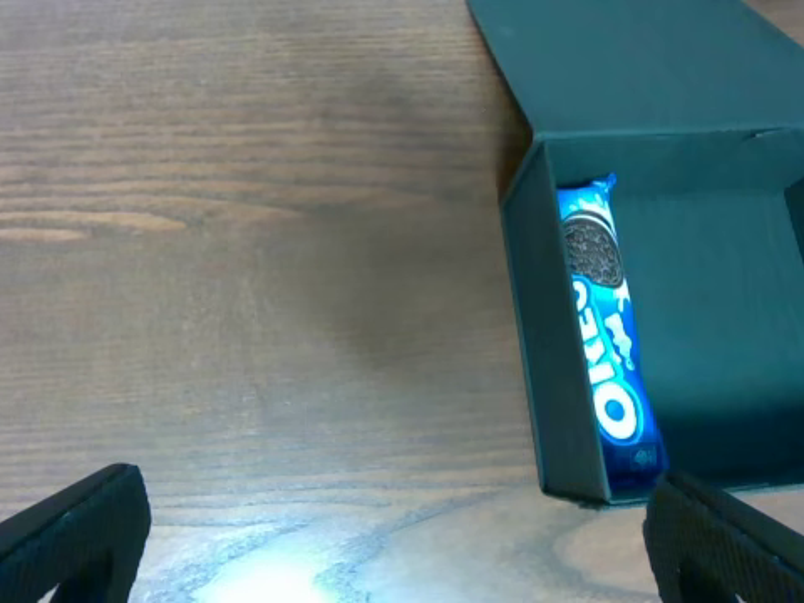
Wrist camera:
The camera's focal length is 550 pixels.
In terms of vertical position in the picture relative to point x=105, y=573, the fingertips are further up.
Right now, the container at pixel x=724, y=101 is 31 centimetres from the gripper tips.
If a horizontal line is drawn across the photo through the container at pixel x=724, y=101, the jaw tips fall below it.
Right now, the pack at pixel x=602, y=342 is 23 centimetres from the gripper tips.
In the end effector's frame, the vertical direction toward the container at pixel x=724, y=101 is up.
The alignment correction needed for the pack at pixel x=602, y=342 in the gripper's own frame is 11 centimetres to the right and 8 centimetres down.
